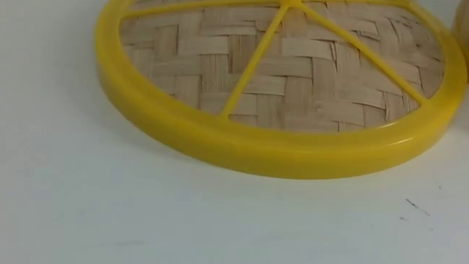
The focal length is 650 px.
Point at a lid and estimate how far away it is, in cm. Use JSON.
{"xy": [275, 64], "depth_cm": 34.7}
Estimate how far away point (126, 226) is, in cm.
29.4
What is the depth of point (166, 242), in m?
0.29
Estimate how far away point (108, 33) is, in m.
0.37
